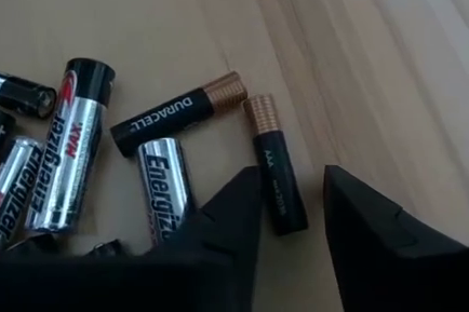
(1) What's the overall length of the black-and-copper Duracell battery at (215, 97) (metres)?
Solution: 0.042 m
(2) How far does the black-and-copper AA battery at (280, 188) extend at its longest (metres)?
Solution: 0.043 m
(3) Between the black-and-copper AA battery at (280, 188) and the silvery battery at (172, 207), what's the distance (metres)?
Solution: 0.031 m
